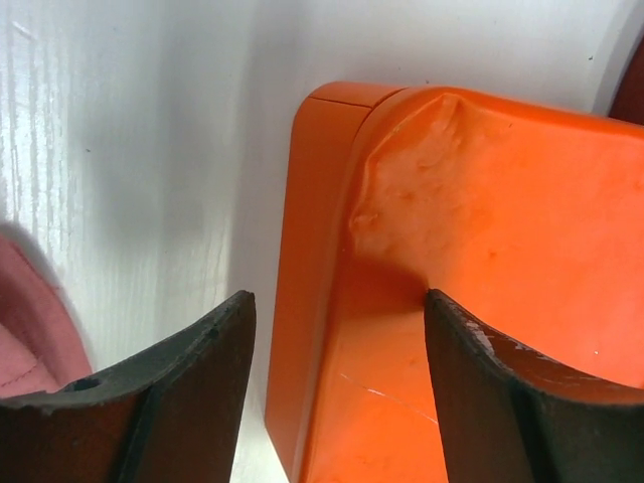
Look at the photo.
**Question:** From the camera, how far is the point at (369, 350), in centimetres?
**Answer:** about 14.5 centimetres

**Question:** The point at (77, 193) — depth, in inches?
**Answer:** about 6.0 inches

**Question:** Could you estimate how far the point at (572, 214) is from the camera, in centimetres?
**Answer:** about 14.5 centimetres

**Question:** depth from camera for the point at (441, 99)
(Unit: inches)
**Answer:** about 4.7 inches

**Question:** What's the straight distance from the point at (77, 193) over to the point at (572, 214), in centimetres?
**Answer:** about 17.0 centimetres

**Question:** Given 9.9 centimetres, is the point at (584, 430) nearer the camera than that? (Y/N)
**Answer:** Y

